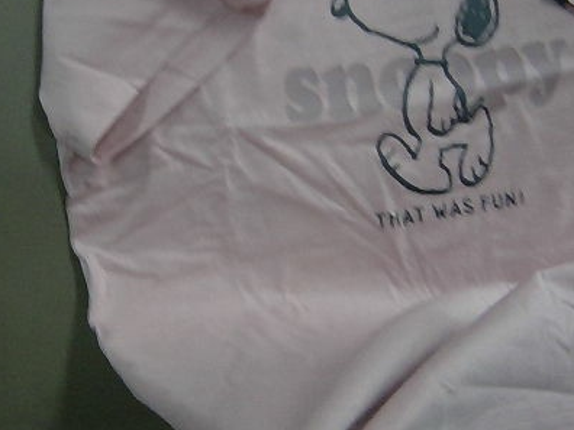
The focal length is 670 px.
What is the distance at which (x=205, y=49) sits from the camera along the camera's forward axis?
1.331ft

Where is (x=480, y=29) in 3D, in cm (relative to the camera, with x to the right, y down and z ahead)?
(12.9, -12.5, 46.2)

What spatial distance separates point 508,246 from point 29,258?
312 mm

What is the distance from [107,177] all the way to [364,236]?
16.8 cm

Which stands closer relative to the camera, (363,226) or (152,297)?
(152,297)

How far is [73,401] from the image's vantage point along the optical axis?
0.389 m

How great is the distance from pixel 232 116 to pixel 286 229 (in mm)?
78

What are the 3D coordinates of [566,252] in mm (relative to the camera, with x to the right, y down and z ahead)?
(190, 25, 486)

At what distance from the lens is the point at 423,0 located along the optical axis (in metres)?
0.449

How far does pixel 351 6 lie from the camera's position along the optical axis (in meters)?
0.437

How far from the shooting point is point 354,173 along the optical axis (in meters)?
0.441

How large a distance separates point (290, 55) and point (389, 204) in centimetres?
11.6

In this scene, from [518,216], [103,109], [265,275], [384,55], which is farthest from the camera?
[518,216]

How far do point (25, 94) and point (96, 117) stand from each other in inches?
1.92

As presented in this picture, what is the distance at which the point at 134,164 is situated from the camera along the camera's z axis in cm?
39.5

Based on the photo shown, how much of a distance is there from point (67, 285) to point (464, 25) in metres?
0.307

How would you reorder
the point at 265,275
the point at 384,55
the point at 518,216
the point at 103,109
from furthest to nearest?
the point at 518,216 → the point at 384,55 → the point at 265,275 → the point at 103,109

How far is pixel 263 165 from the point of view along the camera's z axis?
41.8 centimetres

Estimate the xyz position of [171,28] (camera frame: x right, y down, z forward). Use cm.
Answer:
(-6.9, -11.3, 39.8)

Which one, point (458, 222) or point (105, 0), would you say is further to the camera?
point (458, 222)

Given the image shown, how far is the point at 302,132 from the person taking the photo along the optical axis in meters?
0.430

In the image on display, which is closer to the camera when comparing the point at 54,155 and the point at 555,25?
the point at 54,155

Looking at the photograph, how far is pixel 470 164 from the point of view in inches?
18.29
